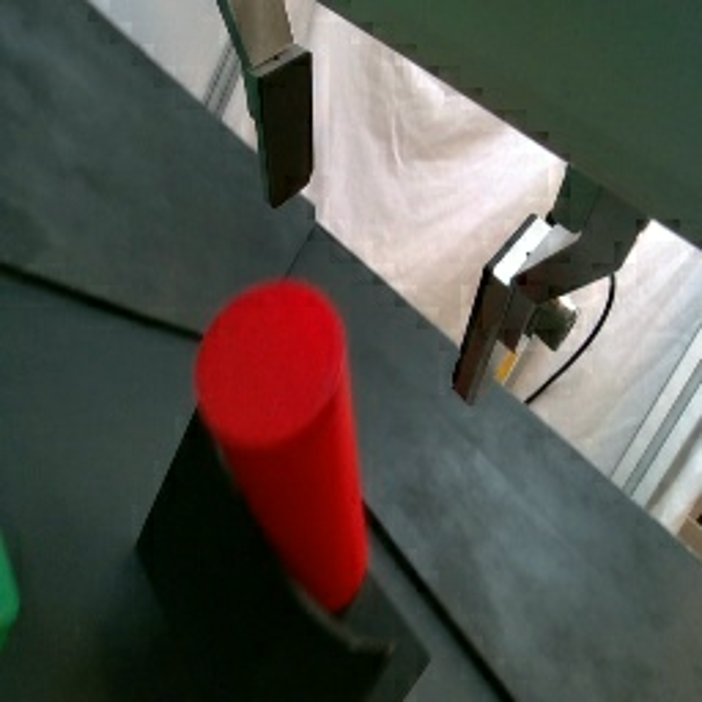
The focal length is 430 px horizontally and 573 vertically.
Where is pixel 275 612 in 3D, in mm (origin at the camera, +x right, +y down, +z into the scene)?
(-26, 75, 165)

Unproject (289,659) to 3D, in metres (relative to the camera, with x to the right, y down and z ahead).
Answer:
(-0.020, 0.085, 0.159)

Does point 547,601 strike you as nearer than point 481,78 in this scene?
No

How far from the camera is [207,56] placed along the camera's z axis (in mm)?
993

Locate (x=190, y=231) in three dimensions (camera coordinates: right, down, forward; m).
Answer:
(-0.161, -0.097, 0.454)

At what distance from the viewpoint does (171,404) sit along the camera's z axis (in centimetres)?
33.3

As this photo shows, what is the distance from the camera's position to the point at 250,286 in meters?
0.524

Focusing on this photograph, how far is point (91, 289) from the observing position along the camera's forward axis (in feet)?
1.182

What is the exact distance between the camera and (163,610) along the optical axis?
0.646ft

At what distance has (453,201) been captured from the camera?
664 mm

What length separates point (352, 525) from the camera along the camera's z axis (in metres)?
0.194

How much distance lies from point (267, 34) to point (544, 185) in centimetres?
54.9

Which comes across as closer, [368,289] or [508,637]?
[508,637]

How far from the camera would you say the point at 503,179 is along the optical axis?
62.5 centimetres

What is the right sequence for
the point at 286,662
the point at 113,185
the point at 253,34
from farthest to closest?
the point at 113,185, the point at 286,662, the point at 253,34

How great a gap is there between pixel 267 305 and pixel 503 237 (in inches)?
20.50

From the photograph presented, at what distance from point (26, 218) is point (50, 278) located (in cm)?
3.7

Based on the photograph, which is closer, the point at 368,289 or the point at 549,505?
the point at 549,505

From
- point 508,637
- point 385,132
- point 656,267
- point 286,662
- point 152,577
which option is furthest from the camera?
point 385,132

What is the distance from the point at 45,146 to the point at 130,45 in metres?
0.131

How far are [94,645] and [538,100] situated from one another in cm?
19.9

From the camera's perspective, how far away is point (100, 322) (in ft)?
1.163
